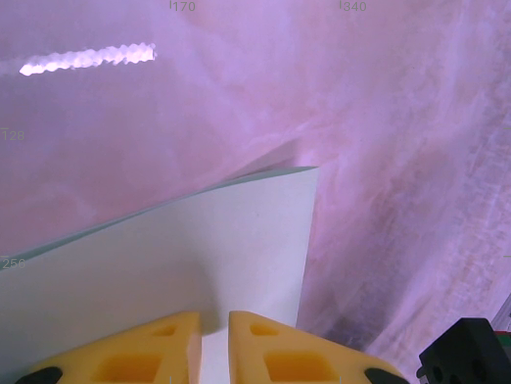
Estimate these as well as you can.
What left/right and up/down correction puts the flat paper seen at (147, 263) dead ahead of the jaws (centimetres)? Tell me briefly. Shift 1.3cm left and 2.5cm up.
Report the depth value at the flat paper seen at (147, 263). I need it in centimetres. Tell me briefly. Estimated at 7.6cm.
